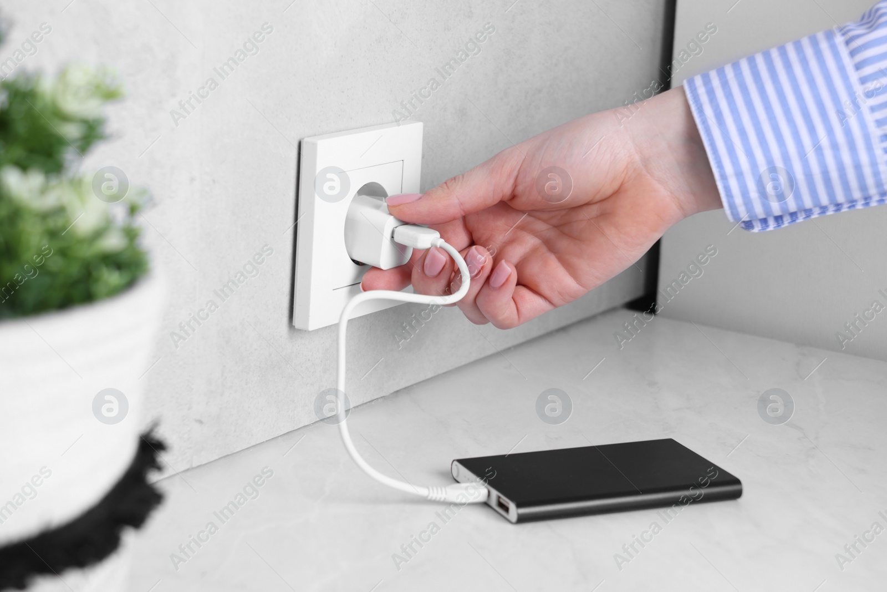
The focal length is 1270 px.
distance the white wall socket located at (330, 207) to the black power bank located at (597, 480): 6.8 in.
